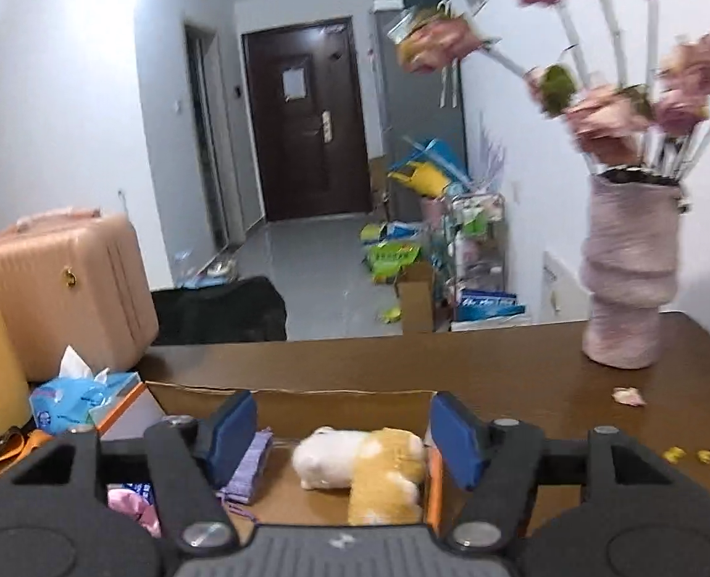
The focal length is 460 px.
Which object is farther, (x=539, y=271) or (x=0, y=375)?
(x=539, y=271)

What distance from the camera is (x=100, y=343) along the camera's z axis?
573mm

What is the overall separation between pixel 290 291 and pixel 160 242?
0.93 metres

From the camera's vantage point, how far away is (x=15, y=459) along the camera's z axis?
440mm

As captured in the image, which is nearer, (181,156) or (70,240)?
(70,240)

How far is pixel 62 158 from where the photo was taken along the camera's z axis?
8.512 feet

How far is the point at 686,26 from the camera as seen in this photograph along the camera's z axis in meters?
0.49

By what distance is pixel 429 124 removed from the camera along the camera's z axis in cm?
289.3

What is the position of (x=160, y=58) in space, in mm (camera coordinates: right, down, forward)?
(-1345, -1607, 2702)

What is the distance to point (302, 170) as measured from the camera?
15.658ft

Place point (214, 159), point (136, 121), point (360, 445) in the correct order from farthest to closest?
point (214, 159), point (136, 121), point (360, 445)

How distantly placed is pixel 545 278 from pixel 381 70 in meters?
1.97

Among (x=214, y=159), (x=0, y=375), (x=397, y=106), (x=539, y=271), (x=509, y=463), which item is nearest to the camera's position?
(x=509, y=463)

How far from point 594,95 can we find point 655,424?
1.154 ft

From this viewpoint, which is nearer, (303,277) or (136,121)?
(136,121)

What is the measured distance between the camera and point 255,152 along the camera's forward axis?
15.515ft

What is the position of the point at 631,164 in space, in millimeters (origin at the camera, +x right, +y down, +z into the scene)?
(238, -107, 334)

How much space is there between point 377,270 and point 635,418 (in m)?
2.51

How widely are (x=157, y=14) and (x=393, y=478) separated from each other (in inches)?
132.74

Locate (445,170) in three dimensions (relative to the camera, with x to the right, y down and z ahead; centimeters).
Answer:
(52.5, -68.2, 257.2)

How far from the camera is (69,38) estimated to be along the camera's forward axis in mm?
2297

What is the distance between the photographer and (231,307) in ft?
4.29

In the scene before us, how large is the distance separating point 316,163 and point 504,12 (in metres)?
3.39
